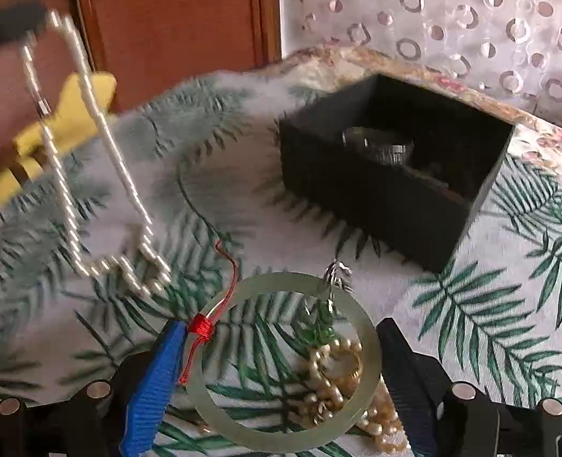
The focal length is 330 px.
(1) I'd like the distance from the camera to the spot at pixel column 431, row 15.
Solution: Roughly 1.466m.
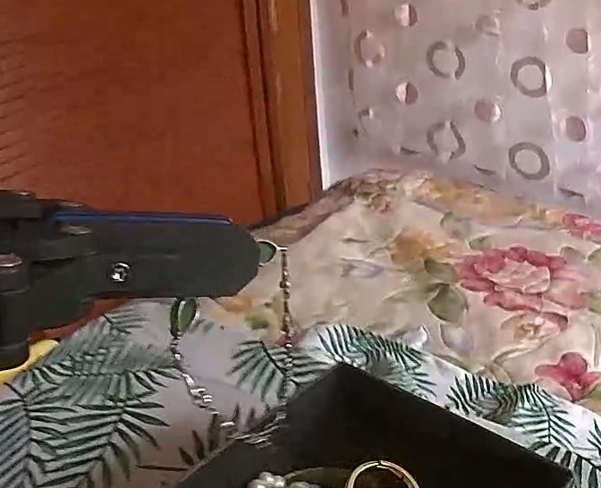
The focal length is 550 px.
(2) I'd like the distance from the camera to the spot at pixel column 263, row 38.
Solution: Roughly 1.265m.
